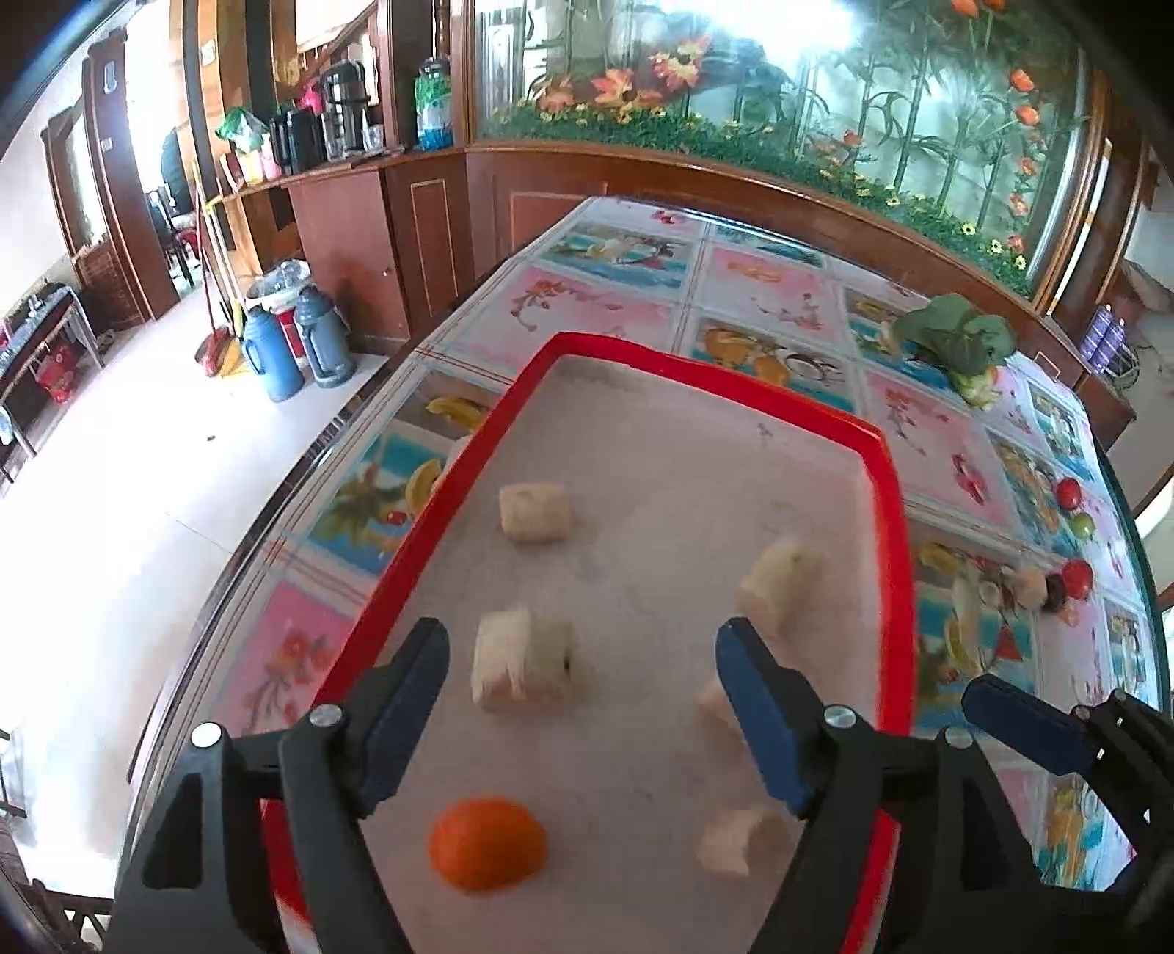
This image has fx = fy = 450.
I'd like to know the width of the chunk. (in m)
Around 0.03 m.
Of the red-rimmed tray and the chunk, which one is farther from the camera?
The red-rimmed tray.
